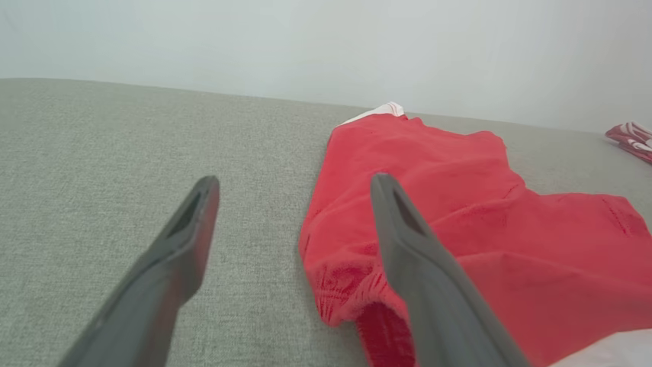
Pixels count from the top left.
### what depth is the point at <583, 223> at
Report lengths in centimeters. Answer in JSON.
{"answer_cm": 33.1}

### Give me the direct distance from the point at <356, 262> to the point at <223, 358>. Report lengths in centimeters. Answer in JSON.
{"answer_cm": 8.2}

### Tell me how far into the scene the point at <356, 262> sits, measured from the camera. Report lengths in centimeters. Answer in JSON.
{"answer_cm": 19.2}

